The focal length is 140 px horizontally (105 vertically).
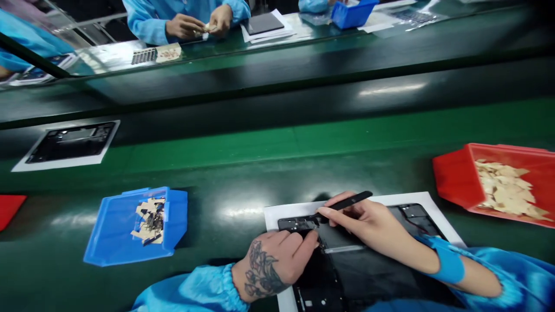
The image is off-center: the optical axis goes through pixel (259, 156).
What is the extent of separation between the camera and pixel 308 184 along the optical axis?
10.78 inches

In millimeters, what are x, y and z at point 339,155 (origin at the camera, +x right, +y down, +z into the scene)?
(171, -4, 297)

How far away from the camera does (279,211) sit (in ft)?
0.834

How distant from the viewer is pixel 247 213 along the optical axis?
260 mm

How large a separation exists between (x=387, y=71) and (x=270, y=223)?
91.6 cm

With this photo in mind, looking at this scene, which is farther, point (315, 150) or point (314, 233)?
point (315, 150)

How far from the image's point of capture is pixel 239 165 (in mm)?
315

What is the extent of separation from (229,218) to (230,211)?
1.7 centimetres

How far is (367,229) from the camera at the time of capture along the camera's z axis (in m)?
0.171

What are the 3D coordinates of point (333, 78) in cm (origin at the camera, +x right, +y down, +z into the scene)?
(27.9, -39.6, 52.2)

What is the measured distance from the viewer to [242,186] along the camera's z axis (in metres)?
0.289

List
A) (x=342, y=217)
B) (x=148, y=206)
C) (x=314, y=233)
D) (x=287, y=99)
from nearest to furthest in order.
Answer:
(x=342, y=217) → (x=314, y=233) → (x=148, y=206) → (x=287, y=99)

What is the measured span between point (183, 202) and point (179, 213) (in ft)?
0.095

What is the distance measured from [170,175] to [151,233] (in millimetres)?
148

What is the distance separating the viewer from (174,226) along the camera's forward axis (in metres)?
0.229

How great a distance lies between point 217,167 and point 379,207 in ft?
0.968

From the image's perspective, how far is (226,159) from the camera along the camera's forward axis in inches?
12.91

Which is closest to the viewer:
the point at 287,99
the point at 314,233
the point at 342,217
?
the point at 342,217

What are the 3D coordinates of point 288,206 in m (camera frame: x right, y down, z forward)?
(0.053, 0.123, 0.257)

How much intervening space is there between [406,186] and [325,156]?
15.3cm

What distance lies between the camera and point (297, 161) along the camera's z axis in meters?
0.303

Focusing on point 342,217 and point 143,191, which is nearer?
point 342,217

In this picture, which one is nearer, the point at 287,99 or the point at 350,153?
the point at 350,153
